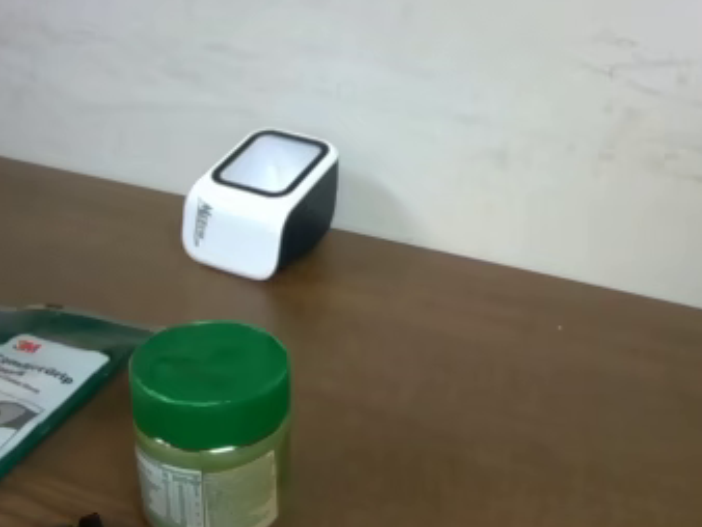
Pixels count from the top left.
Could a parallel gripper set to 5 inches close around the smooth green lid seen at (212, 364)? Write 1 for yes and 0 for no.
1

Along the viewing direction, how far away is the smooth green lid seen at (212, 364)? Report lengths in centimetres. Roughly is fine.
~28 centimetres

